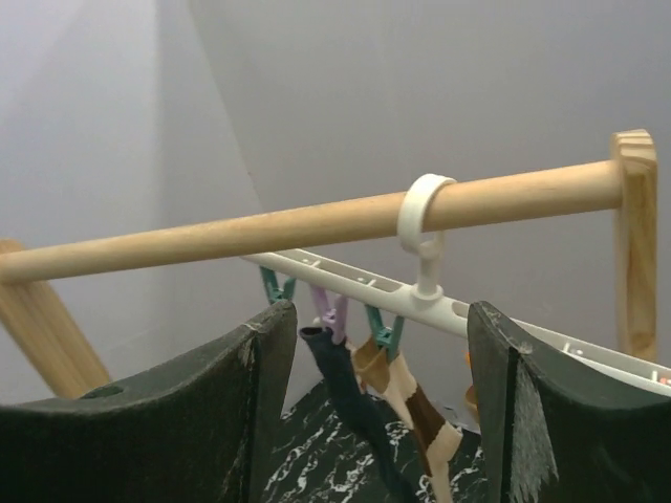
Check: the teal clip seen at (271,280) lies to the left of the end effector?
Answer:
Yes
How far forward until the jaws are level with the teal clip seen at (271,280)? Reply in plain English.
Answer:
The forward distance from the fingertips along the gripper's axis to the teal clip seen at (271,280) is 17 cm.
